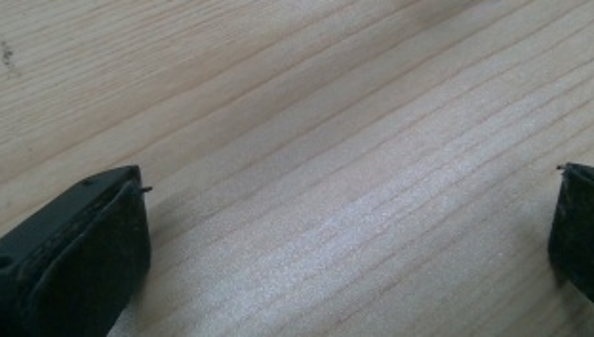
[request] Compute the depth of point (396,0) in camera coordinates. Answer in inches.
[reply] 5.0in
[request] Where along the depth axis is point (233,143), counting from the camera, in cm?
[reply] 10.7cm
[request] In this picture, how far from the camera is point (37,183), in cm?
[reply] 10.4cm
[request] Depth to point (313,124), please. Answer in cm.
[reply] 10.9cm
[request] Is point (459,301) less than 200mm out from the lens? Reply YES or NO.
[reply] YES
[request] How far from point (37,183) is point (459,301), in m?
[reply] 0.104m
